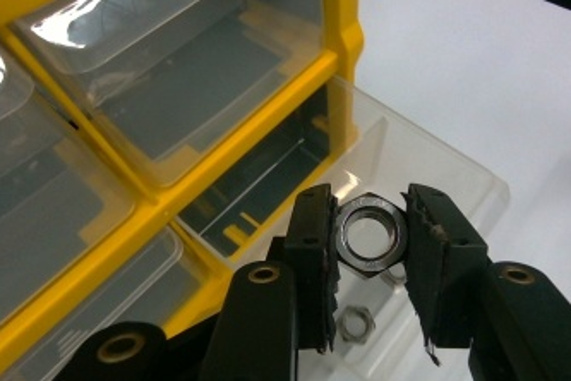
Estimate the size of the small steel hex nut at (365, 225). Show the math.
Actual size ≈ 1.8 cm
Endpoints: (351, 200), (388, 266)
Size in the image = sqrt((388 - 351)^2 + (266 - 200)^2) = 76 px
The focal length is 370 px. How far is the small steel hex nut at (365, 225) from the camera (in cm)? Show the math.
Depth = focal length * actual size / size in the image = 370 * 1.8 / 76 = 8.8 cm
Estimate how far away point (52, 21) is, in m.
0.089
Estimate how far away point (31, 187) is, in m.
0.118
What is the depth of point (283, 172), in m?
0.279
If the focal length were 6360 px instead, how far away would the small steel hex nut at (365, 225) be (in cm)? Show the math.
Depth = focal length * actual size / size in the image = 6360 * 1.8 / 76 = 150.6 cm
